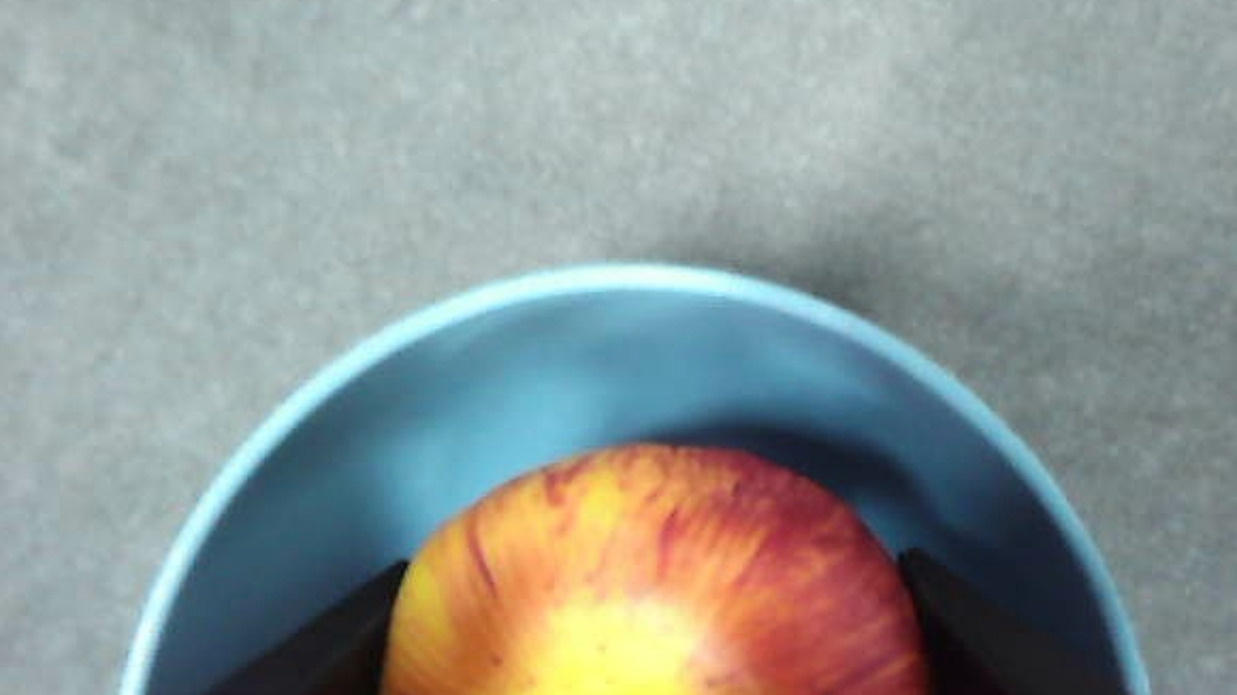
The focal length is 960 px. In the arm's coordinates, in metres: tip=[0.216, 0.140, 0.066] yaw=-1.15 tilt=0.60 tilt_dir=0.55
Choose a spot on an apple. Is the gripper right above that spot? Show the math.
Apple: at (655, 659)
Going straight down, the gripper lands at: (664, 588)
Error right in the image ≈ 0.001 m
Error up in the image ≈ -0.007 m
Image right, in the arm's axes = (cos(yaw), sin(yaw)) = (cos(-1.15), sin(-1.15)) = (0.408, -0.913)
Image up, in the arm's axes = (-sin(yaw), cos(yaw)) = (0.913, 0.408)
Move = error right × image right + error up × image up = 0.001 × (0.408, -0.913) + (-0.007) × (0.913, 0.408) = (-0.006, -0.004) m
New position = tip + move = (0.216, 0.140) + (-0.006, -0.004) = (0.210, 0.136) m
Distance to move = √((-0.006)² + (-0.004)²) = 0.007 m
Lined up (within 0.02 m)? 0.007 < 0.02, so yes
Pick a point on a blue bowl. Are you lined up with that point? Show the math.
Blue bowl: at (515, 376)
Going straight down, the gripper lands at: (664, 588)
Error right in the image ≈ -0.022 m
Error up in the image ≈ 0.029 m
Image right, in the arm's axes = (cos(yaw), sin(yaw)) = (cos(-1.15), sin(-1.15)) = (0.408, -0.913)
Image up, in the arm's axes = (-sin(yaw), cos(yaw)) = (0.913, 0.408)
Move = error right × image right + error up × image up = -0.022 × (0.408, -0.913) + 0.029 × (0.913, 0.408) = (0.018, 0.032) m
New position = tip + move = (0.216, 0.140) + (0.018, 0.032) = (0.234, 0.172) m
Distance to move = √(0.018² + 0.032²) = 0.037 m
Lined up (within 0.02 m)? 0.037 ≥ 0.02, so no
